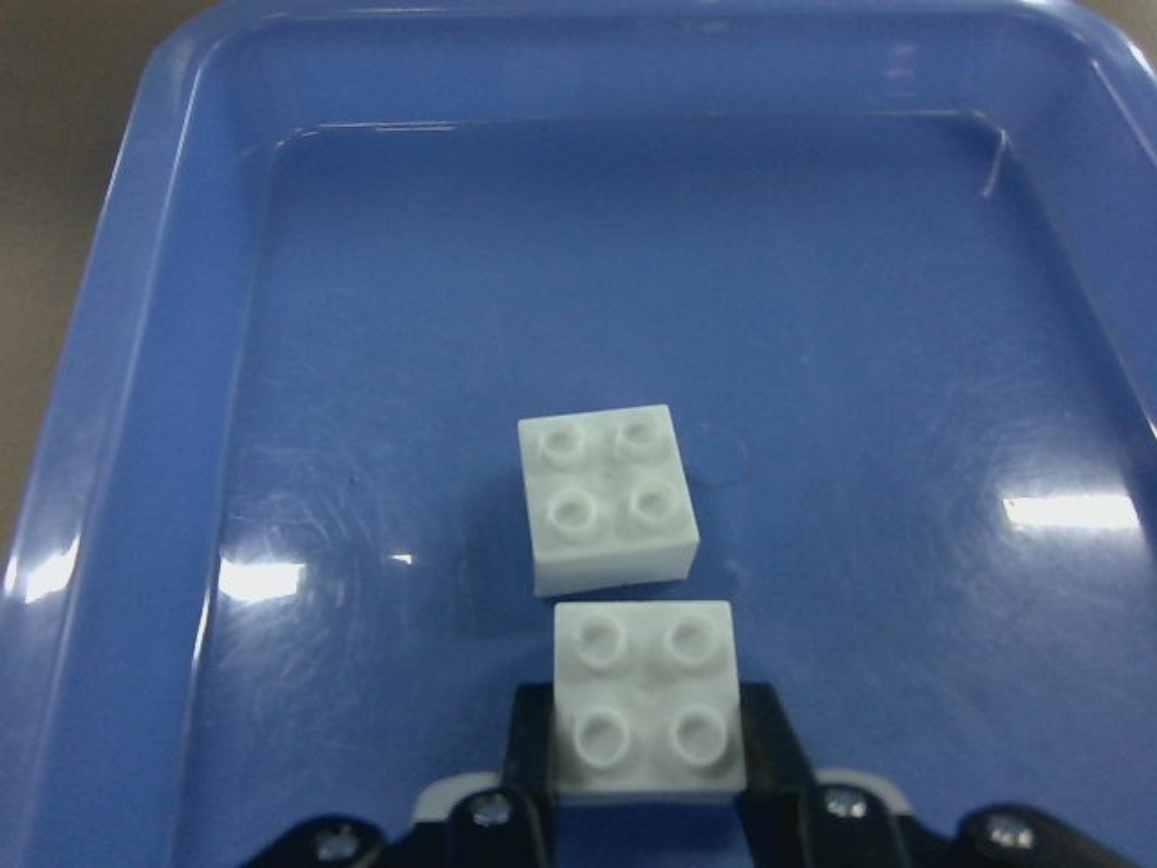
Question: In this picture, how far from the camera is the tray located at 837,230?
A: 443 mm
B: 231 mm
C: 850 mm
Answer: B

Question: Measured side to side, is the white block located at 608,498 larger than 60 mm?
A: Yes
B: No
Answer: B

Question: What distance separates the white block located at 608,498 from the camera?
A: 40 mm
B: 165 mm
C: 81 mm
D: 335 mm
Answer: B

